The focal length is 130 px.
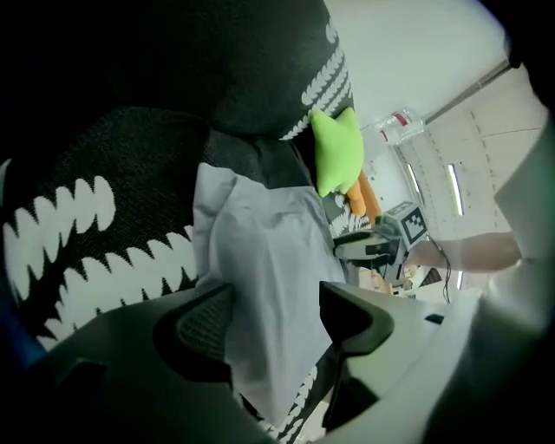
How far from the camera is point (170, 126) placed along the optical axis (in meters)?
0.110

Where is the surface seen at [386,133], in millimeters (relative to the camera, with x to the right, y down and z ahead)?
(1014, -808, 866)

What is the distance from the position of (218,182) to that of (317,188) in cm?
32.1

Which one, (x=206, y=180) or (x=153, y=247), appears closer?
(x=153, y=247)

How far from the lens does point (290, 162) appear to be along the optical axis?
1.005ft

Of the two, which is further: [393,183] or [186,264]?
[393,183]

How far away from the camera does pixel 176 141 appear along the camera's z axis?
117 mm

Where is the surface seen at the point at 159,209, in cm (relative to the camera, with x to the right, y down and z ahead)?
(-10.7, -1.1, 9.8)

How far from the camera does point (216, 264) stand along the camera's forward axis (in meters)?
0.098

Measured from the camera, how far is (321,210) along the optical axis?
288 millimetres

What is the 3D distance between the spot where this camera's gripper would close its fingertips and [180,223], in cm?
11.2

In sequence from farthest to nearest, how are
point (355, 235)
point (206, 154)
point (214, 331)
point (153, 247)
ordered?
1. point (355, 235)
2. point (206, 154)
3. point (153, 247)
4. point (214, 331)

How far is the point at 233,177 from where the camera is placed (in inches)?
6.45

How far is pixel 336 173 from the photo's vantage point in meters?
0.379

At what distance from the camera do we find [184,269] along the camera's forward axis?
0.099m

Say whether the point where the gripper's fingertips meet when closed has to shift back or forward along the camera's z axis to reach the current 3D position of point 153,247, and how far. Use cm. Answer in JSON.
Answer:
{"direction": "back", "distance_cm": 2.4}

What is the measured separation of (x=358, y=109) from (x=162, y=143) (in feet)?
3.118

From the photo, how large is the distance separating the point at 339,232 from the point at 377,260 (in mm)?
169

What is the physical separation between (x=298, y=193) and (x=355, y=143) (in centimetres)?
30.8

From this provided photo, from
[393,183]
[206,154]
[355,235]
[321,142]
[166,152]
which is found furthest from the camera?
[393,183]

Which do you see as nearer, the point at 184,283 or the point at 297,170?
the point at 184,283

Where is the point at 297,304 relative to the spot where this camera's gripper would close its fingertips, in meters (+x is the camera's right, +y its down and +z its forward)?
(0.015, 0.034, 0.014)

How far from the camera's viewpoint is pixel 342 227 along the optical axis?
1.365 ft

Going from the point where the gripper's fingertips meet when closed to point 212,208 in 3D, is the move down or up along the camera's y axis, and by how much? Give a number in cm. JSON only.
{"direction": "up", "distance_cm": 6.8}

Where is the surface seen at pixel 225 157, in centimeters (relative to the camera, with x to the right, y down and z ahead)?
(-7.2, -9.3, 17.3)

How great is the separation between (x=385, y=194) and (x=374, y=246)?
6.826 meters

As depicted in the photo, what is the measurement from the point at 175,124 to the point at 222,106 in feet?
0.239
